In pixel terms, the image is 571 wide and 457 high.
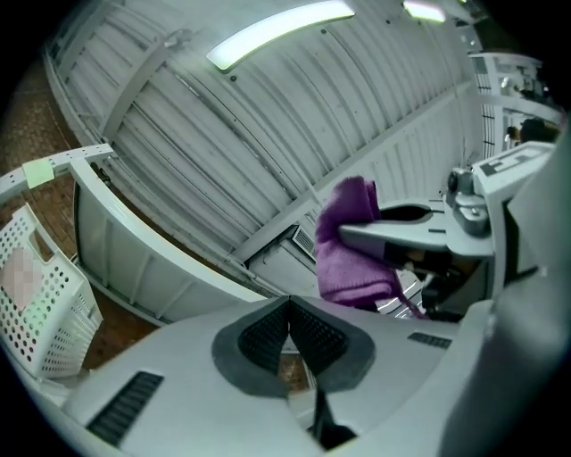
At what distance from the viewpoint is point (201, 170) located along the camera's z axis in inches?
41.87

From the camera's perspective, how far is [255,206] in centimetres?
134.0

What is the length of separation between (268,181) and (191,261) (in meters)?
1.06

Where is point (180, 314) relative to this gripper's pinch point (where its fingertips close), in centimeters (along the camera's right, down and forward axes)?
(-49.0, 34.3, 36.0)

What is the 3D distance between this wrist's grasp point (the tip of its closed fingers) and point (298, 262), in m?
1.33

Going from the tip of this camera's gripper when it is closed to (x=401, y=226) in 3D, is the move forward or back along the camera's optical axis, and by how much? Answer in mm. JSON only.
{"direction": "back", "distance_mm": 25}

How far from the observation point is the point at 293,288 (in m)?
1.63

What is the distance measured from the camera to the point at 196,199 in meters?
1.19

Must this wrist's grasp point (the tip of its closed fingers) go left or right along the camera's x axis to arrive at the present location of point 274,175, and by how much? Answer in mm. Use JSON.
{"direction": "left", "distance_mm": 106}

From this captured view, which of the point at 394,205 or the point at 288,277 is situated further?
the point at 288,277

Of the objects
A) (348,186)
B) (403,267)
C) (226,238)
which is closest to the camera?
(403,267)

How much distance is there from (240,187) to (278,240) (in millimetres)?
634

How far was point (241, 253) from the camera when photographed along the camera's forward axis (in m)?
1.37

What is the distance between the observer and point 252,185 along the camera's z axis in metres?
1.23

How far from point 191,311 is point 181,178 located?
1175 mm

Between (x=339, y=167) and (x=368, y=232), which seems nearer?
(x=368, y=232)

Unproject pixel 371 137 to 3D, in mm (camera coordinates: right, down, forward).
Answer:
(924, -986, 1124)

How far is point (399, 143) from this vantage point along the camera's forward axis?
1177mm

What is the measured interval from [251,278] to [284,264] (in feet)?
1.19

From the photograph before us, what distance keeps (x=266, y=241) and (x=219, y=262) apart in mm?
498

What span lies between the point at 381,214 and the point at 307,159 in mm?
1244

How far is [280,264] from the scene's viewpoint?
1350 mm

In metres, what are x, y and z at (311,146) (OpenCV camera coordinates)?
(0.251, -0.769, 1.127)

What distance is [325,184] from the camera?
3.810 ft

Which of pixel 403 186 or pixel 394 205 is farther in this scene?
pixel 403 186

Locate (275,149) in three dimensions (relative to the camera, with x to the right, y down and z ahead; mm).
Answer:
(-85, -708, 1090)

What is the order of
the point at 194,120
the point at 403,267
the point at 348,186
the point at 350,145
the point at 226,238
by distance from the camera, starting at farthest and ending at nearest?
1. the point at 226,238
2. the point at 350,145
3. the point at 194,120
4. the point at 348,186
5. the point at 403,267
